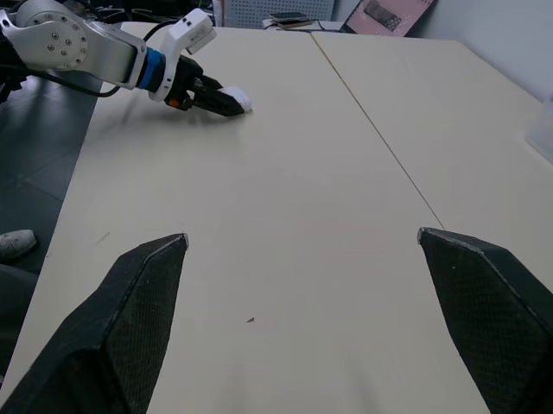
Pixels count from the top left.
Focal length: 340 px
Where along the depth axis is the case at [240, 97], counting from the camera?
about 45.5 cm

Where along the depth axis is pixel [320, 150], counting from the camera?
about 44.3 cm

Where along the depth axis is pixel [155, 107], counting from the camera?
about 45.6 cm

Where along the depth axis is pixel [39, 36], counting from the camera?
about 30.1 cm

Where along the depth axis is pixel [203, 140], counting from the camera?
about 42.1 cm

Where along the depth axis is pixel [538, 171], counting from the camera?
about 48.3 cm

